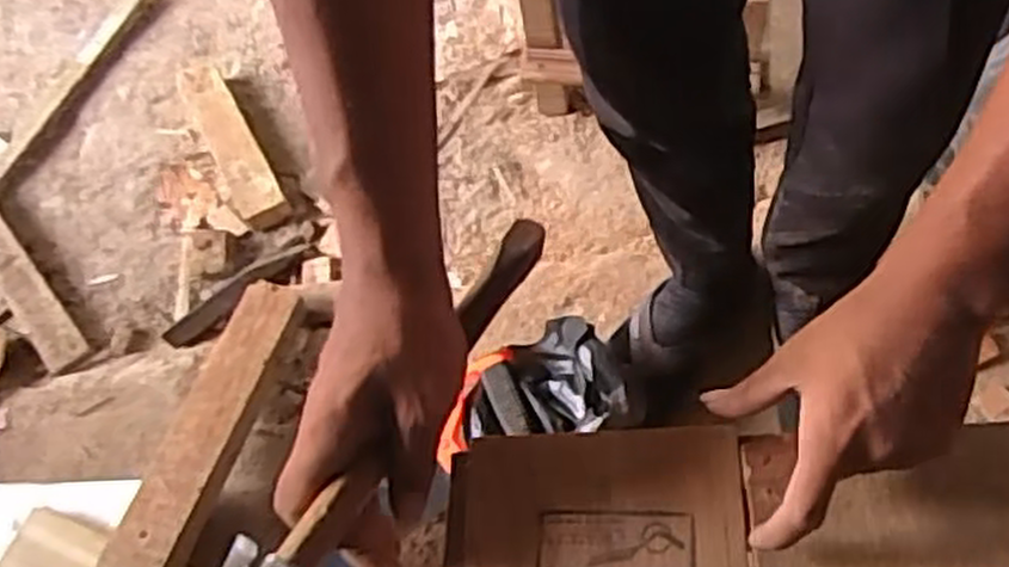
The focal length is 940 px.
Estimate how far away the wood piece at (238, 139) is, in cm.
120.7
